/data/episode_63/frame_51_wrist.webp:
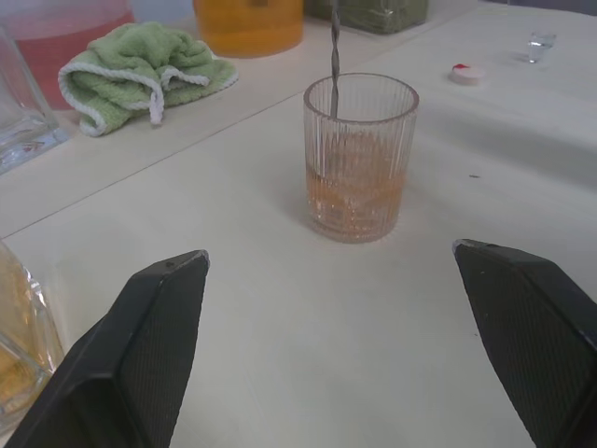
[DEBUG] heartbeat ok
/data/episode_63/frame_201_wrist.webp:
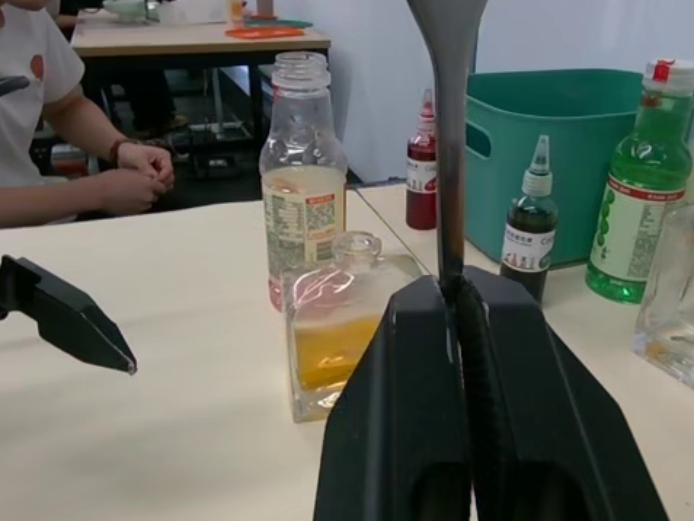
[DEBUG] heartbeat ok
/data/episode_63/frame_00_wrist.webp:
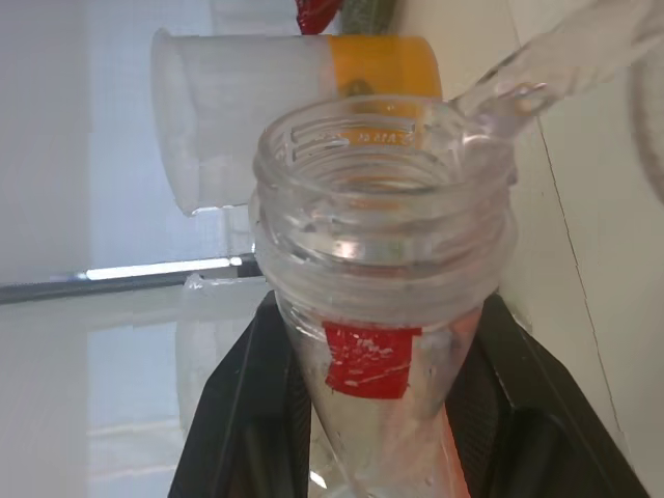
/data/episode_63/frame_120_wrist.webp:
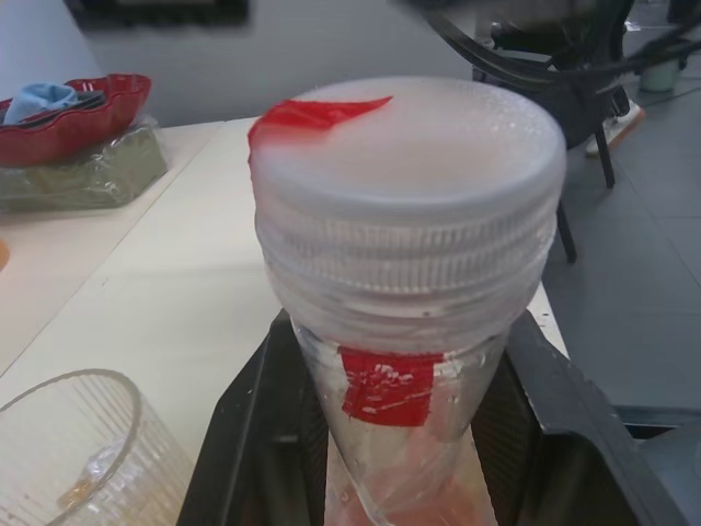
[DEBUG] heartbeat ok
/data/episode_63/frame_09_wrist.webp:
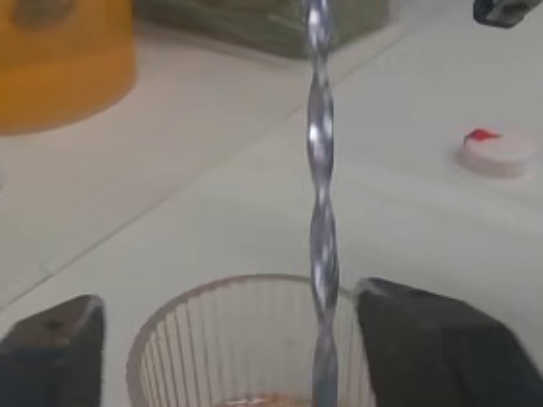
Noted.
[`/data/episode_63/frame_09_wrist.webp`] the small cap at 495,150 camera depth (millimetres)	440
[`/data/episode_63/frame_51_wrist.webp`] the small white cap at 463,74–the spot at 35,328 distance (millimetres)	473
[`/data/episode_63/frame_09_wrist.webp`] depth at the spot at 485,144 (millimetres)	444
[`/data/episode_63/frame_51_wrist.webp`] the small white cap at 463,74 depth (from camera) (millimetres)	435
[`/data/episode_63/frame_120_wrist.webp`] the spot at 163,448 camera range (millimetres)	164
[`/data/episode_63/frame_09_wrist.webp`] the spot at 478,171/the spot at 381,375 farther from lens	spot at 478,171
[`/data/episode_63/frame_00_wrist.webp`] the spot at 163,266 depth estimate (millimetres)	823
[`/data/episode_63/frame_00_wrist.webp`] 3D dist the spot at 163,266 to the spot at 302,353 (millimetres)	830
